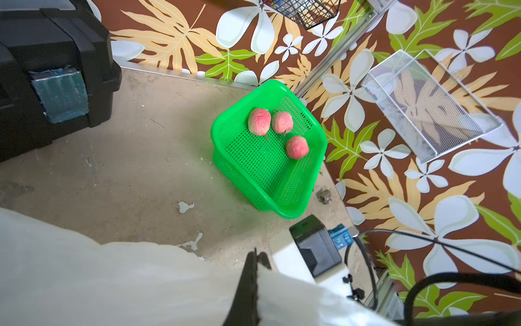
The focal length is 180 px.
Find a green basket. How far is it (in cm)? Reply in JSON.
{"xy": [275, 180], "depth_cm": 52.1}
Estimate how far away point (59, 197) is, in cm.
26.8
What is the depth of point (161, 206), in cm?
33.7
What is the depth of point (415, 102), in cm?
54.8
